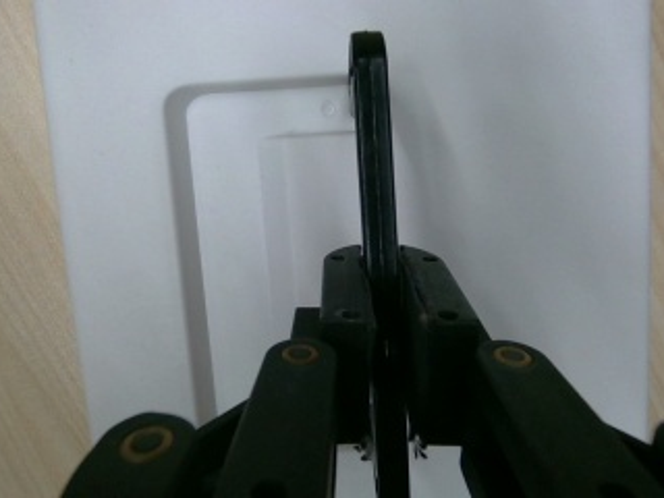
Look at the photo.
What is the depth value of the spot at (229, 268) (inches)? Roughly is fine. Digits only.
5
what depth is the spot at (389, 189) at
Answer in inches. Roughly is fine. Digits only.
3
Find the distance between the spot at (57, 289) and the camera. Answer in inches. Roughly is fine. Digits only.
6
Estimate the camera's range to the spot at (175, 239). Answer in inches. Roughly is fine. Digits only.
5
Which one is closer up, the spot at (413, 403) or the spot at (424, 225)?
spot at (413, 403)
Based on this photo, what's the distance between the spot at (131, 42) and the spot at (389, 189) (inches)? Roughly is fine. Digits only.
3
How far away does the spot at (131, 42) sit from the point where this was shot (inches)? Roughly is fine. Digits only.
5
